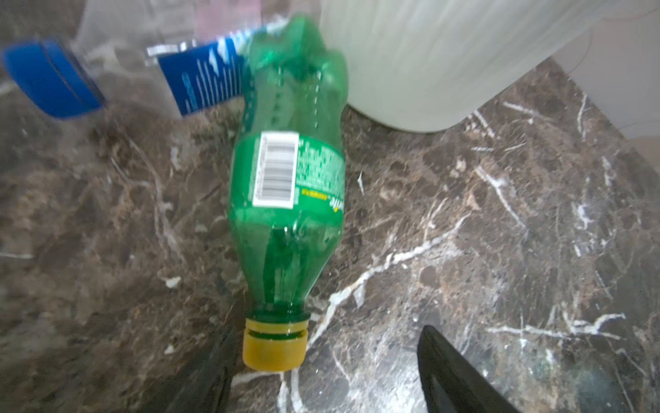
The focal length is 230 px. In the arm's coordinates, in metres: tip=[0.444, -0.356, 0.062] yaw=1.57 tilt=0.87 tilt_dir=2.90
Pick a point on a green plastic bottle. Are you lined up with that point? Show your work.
Green plastic bottle: pixel (289, 165)
Where the gripper would land if it went straight down: (314, 334)
Gap right in the picture ≈ -0.020 m
Gap up in the picture ≈ 0.064 m
Picture right, in the arm's axes = (cos(yaw), sin(yaw)) = (cos(1.57), sin(1.57)) = (0.001, 1.000)
Picture up, in the arm's axes = (-sin(yaw), cos(yaw)) = (-1.000, 0.001)
Move = gap right × picture right + gap up × picture up = -0.020 × (0.001, 1.000) + 0.064 × (-1.000, 0.001) = (-0.064, -0.020) m
Goal = tip + move = (0.444, -0.356) + (-0.064, -0.020) = (0.380, -0.376) m
Distance to move = √((-0.064)² + (-0.020)²) = 0.067 m
Lined up (within 0.02 m)? 0.067 ≥ 0.02, so no
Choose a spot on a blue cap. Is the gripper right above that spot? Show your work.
Blue cap: pixel (63, 102)
Where the gripper would land if it went straight down: (314, 334)
Gap right in the picture ≈ -0.125 m
Gap up in the picture ≈ 0.097 m
Picture right, in the arm's axes = (cos(yaw), sin(yaw)) = (cos(1.57), sin(1.57)) = (0.001, 1.000)
Picture up, in the arm's axes = (-sin(yaw), cos(yaw)) = (-1.000, 0.001)
Move = gap right × picture right + gap up × picture up = -0.125 × (0.001, 1.000) + 0.097 × (-1.000, 0.001) = (-0.097, -0.125) m
Goal = tip + move = (0.444, -0.356) + (-0.097, -0.125) = (0.347, -0.481) m
Distance to move = √((-0.097)² + (-0.125)²) = 0.158 m
Lined up (within 0.02 m)? 0.158 ≥ 0.02, so no
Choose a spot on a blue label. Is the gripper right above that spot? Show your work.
Blue label: pixel (202, 71)
Where the gripper would land if it went straight down: (314, 334)
Gap right in the picture ≈ -0.067 m
Gap up in the picture ≈ 0.123 m
Picture right, in the arm's axes = (cos(yaw), sin(yaw)) = (cos(1.57), sin(1.57)) = (0.001, 1.000)
Picture up, in the arm's axes = (-sin(yaw), cos(yaw)) = (-1.000, 0.001)
Move = gap right × picture right + gap up × picture up = -0.067 × (0.001, 1.000) + 0.123 × (-1.000, 0.001) = (-0.123, -0.067) m
Goal = tip + move = (0.444, -0.356) + (-0.123, -0.067) = (0.321, -0.423) m
Distance to move = √((-0.123)² + (-0.067)²) = 0.140 m
Lined up (within 0.02 m)? 0.140 ≥ 0.02, so no
